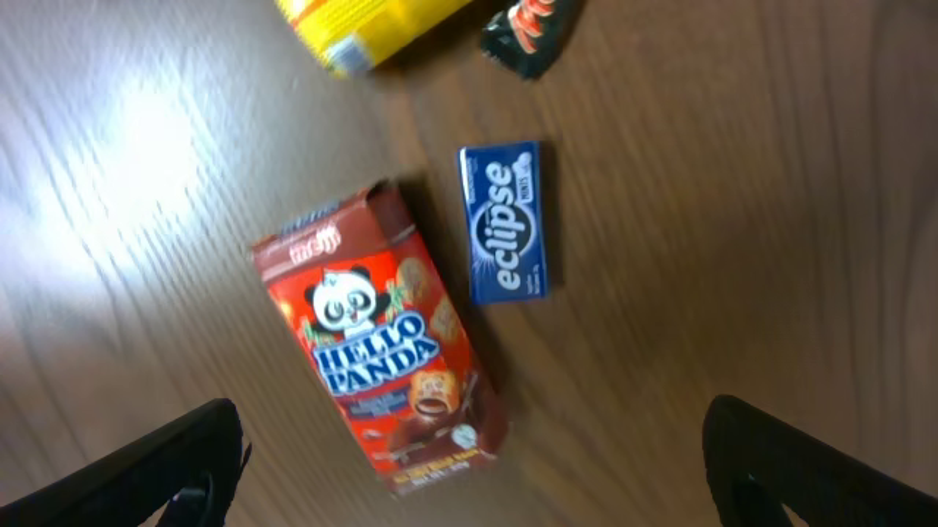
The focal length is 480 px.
Input: After going 200 mm forward, am I still short of the red biscuit box near [380, 352]? Answer in JSON.
Output: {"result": false}
Input: wrist view, fingers at the small dark wrapper near [531, 27], up or down? Answer in JSON.
Output: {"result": "up"}
Input: Is the closest approach of the TCP's axis to the yellow packet near [380, 30] within 40 mm? Answer in JSON.
Output: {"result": false}
Input: The distance from the gripper fingertips to the blue gum pack near [504, 220] is what, in millimeters? Answer in JSON.
Output: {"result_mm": 144}
Input: Find the left/right offset of the red biscuit box near [380, 352] relative to the tips of the gripper. [millimeters] Answer in JSON. Positive means left.
Output: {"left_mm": 40}
Input: The small dark wrapper near [531, 27]: how far in front of the fingers, along the direction the hand points, in millimeters? Answer in JSON.
Output: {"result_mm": 165}
